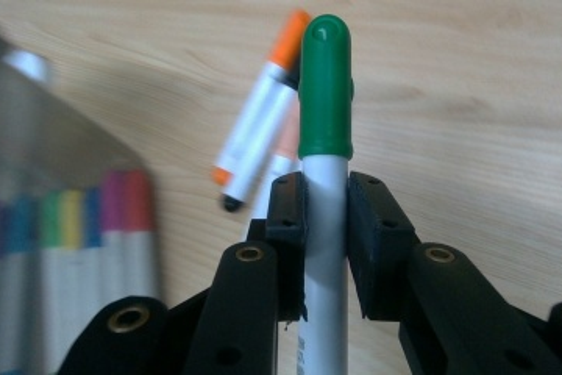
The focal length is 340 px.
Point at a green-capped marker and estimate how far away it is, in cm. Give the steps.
Position in the image: (325, 117)
Edges: (298, 86), (352, 87)
Span in pixels = √((352 - 298)² + (87 - 86)²) = 54 px
Physical span ≈ 1.5 cm
Depth = focal length × physical span / span in pixels = 340 × 1.5 / 54 = 9.4 cm
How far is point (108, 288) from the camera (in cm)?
21.6
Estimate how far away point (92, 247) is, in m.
0.229
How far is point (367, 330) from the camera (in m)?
0.182
